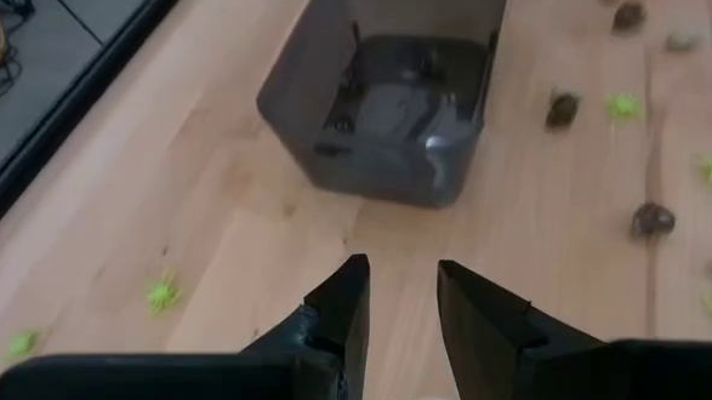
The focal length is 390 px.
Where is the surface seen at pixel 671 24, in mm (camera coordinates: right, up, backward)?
(272, 151, -336)

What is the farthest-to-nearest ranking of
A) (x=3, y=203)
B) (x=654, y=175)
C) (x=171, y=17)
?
(x=171, y=17)
(x=3, y=203)
(x=654, y=175)

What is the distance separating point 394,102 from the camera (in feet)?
1.108

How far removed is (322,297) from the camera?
77 millimetres

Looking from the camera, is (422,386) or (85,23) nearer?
(422,386)

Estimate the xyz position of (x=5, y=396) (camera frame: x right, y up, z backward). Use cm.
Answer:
(-3.3, -1.8, -3.7)

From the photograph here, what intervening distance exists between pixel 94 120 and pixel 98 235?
13.9 cm

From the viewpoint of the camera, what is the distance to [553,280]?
0.243 metres

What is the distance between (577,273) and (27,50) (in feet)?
9.598

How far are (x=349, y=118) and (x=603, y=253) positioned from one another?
212 millimetres

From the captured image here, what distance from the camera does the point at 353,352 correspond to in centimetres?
7.3

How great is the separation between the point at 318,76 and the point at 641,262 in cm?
26.0

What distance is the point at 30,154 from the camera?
1.176ft

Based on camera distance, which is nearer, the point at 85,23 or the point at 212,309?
the point at 212,309

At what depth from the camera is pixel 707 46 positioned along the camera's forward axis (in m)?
0.318

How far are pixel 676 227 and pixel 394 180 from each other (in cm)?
18.4

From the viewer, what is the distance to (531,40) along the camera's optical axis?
35.2 cm

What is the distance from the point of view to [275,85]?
10.29 inches

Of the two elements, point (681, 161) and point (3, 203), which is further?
point (3, 203)

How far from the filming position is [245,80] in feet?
1.261

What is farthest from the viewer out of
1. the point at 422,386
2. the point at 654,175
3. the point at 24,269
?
the point at 24,269

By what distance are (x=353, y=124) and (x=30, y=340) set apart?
0.285m

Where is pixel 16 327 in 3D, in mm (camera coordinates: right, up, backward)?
(-247, -93, -284)
